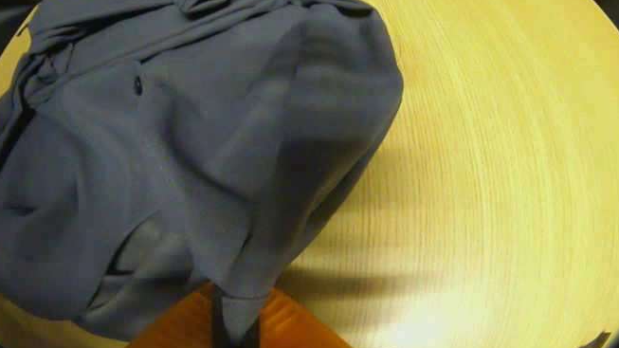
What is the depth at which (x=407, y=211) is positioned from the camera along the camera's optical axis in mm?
180

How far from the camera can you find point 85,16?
24.8cm

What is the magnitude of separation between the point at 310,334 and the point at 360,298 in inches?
2.98

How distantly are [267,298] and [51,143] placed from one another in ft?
0.86

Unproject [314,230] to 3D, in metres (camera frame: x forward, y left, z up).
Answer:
(0.177, -0.004, -0.038)

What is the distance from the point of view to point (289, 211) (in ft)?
0.51

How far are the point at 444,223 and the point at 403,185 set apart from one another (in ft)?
0.12

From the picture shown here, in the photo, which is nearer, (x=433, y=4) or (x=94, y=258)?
(x=94, y=258)

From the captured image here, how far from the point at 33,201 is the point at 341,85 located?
28.4 cm

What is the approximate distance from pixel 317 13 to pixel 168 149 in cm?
17.9

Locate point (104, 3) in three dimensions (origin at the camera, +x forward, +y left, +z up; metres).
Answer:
(0.267, 0.248, 0.254)

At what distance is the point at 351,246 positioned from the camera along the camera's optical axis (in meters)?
0.18

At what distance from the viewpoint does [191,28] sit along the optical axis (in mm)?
244

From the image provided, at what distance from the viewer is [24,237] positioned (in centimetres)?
16.3

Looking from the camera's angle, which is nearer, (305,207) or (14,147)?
(305,207)

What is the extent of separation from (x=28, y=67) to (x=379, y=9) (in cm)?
40.7

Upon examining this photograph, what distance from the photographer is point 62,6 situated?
0.803 ft

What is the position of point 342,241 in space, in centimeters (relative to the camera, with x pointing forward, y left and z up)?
(17.8, -2.1, -4.5)

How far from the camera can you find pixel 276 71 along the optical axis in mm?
204

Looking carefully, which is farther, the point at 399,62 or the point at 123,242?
the point at 399,62

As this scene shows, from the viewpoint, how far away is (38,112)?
23.7 centimetres
